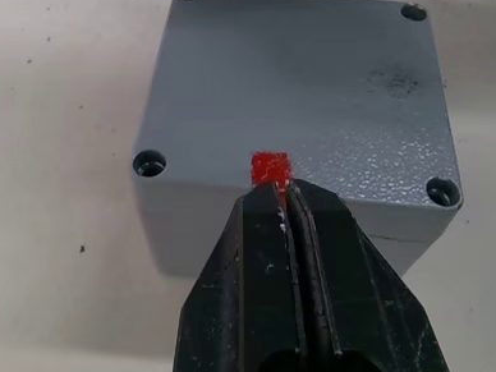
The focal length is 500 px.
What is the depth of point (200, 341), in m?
0.061
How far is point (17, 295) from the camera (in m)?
0.156
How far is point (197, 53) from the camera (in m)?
0.132
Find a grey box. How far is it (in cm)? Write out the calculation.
Pixel: (326, 81)
Endpoints: (139, 131), (448, 127)
Size in pixels = √((448 − 139)² + (131 − 127)²) = 309 px
Actual size ≈ 7.4 cm
Distance = focal length × actual size ÷ size in pixels = 500 × 7.4 ÷ 309 = 12.0 cm
